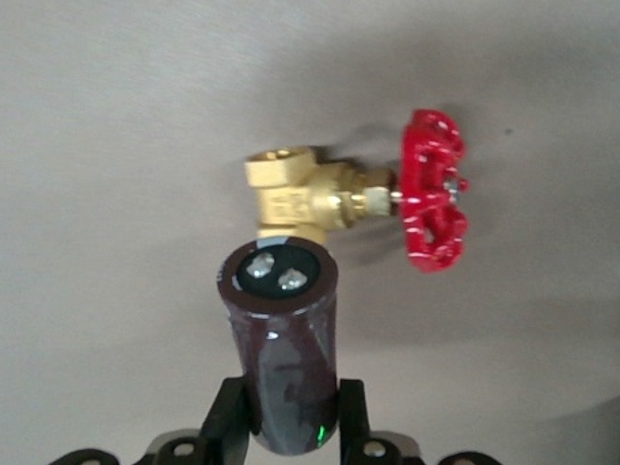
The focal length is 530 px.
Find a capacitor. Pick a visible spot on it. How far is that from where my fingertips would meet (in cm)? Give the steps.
Where the fingertips would meet: pixel (291, 426), depth: about 16.4 cm
Capacitor: pixel (276, 282), depth: about 13.0 cm
Forward = object depth - fingertip depth = 13.0 - 16.4 = -3.4 cm
Right of the fingertips: about -0.2 cm
Down from the fingertips: about -4.9 cm
Distance = sqrt(forward^2 + right^2 + down^2) = sqrt((-3.4)^2 + (-0.2)^2 + (-4.9)^2) = 6.0 cm
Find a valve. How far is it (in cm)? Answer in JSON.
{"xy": [310, 198], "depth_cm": 17.6}
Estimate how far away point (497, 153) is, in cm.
18.9
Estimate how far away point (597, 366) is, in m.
0.211
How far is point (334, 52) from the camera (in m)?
0.184
